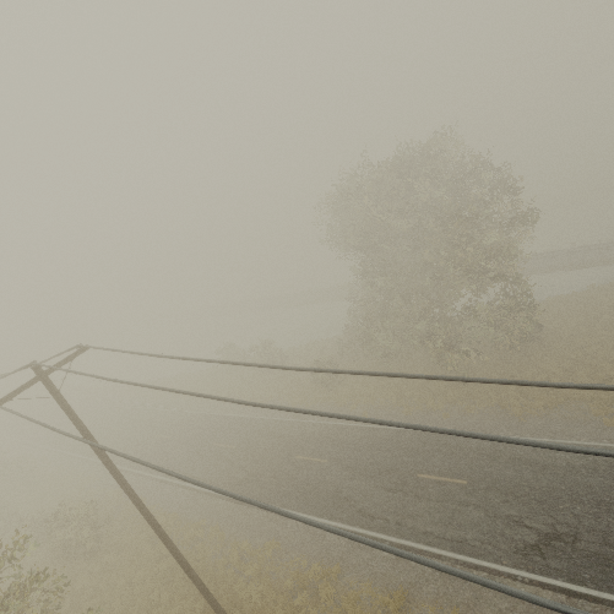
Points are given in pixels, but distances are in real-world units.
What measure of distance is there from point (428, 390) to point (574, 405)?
808 cm

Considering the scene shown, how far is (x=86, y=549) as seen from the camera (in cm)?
2003

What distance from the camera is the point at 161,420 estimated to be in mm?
33958

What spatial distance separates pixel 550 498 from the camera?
15.5 m

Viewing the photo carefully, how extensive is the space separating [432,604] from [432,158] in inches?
879

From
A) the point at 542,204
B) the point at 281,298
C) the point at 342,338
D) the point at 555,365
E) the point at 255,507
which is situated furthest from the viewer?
the point at 542,204

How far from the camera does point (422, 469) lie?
19.0 meters

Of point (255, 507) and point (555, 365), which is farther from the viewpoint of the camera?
point (555, 365)

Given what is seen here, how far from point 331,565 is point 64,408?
39.7 feet

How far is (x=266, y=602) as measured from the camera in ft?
49.5

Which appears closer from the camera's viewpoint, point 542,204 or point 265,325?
point 265,325

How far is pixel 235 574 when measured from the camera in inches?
656

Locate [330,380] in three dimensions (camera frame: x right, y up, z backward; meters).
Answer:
(1.71, -5.69, -29.80)

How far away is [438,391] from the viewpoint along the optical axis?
25.1 m

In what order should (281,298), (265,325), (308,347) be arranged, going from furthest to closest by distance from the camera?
1. (281,298)
2. (265,325)
3. (308,347)

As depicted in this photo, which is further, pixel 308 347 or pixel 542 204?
pixel 542 204

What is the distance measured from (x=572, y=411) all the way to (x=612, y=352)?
236 inches

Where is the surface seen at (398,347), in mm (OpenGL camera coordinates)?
(6381, -2918, -27724)

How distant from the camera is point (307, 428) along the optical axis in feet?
84.5
